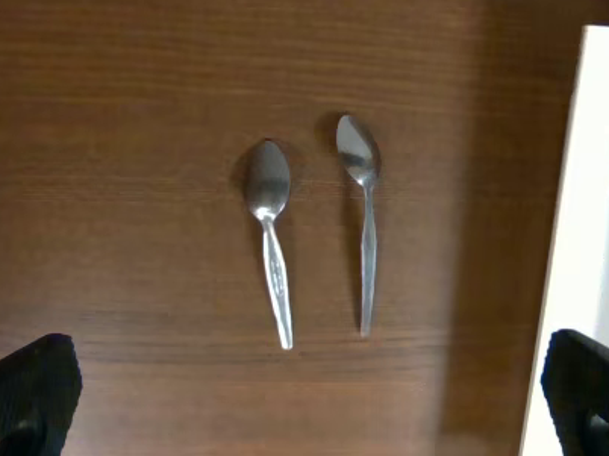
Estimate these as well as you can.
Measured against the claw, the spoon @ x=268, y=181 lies left.
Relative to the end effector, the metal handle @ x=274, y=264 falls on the left.
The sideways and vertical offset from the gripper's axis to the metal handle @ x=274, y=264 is 1.0 inches to the left and 4.1 inches down.
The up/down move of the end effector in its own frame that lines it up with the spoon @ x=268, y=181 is 2.1 inches down.
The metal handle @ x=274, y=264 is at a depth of 11.9 inches.
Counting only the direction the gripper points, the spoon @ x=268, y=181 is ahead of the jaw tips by 7.6 inches.
